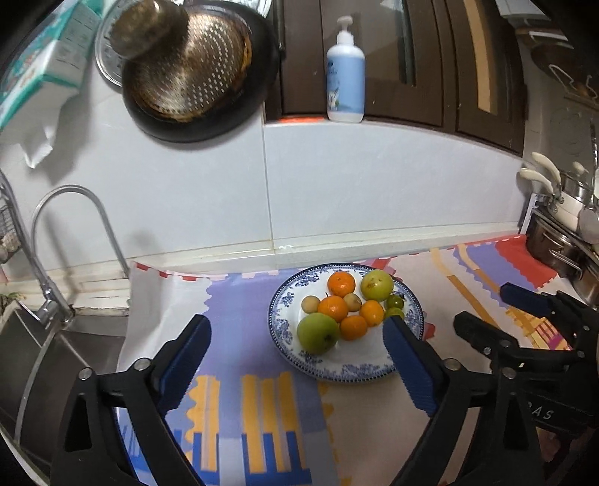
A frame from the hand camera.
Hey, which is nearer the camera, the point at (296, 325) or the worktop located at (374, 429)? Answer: The worktop located at (374, 429)
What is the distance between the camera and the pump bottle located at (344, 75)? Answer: 25.4 cm
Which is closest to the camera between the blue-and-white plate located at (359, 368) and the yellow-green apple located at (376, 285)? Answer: The blue-and-white plate
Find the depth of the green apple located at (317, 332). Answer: 24.3 cm
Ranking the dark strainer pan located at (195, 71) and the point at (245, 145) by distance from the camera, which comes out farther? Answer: The point at (245, 145)
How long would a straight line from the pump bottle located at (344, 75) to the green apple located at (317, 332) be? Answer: 35.0 cm
